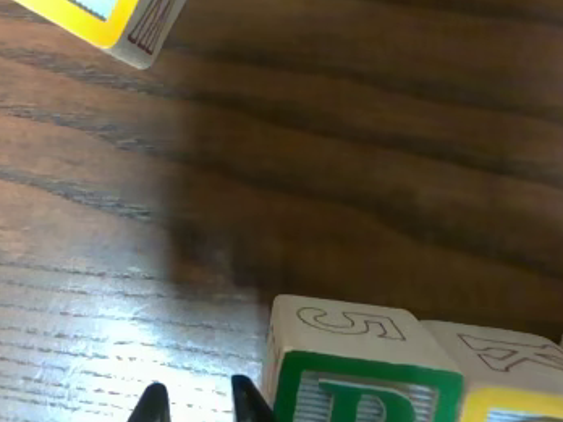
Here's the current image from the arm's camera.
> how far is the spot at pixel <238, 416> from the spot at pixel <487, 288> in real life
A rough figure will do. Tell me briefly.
My estimate is 3 inches.
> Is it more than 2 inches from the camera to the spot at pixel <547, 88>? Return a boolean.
True
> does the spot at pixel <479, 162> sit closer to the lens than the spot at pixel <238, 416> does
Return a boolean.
False
